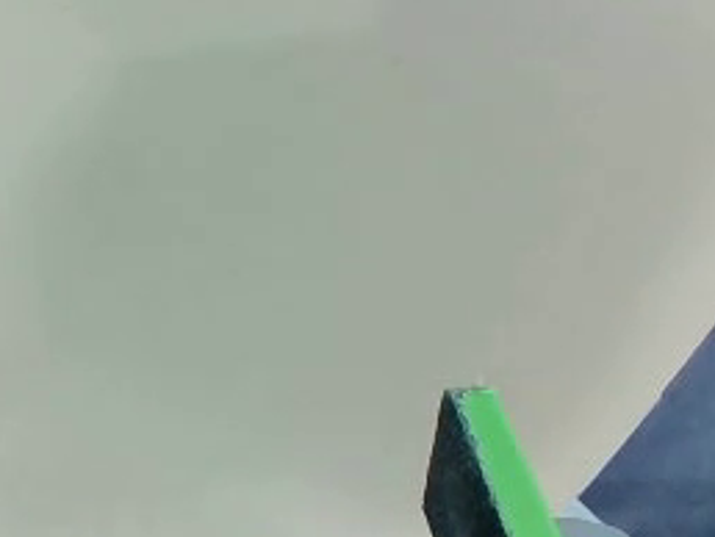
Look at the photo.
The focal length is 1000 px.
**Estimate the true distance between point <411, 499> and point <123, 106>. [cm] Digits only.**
18.7

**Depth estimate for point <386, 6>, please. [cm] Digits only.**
30.8

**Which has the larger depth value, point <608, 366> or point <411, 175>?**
point <608, 366>

